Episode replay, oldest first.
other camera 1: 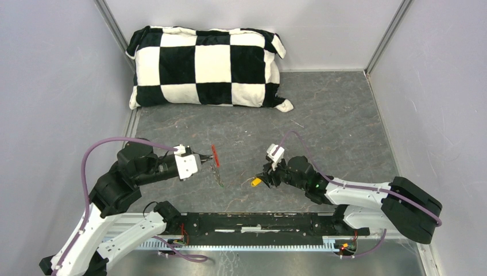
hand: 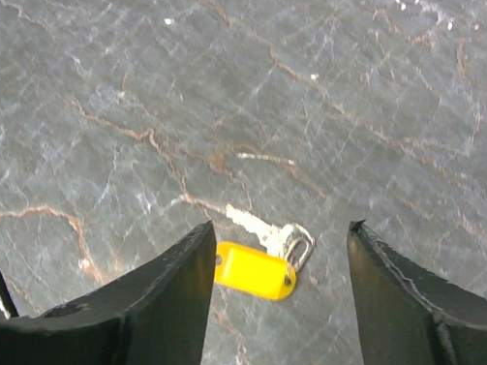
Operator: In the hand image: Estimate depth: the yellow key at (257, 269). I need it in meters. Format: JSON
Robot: {"estimate_m": 0.214}
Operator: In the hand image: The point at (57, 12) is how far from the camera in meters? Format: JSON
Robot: {"estimate_m": 0.301}
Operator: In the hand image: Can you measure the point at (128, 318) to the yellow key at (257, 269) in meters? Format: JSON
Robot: {"estimate_m": 0.147}
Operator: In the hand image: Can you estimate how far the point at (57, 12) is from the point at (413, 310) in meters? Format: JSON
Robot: {"estimate_m": 0.311}
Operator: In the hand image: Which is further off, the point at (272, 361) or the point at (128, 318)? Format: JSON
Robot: {"estimate": "point at (272, 361)"}
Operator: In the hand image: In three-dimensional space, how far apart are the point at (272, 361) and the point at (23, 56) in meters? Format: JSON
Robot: {"estimate_m": 0.251}
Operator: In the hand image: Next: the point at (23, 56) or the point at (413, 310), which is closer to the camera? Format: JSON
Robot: {"estimate": "point at (413, 310)"}
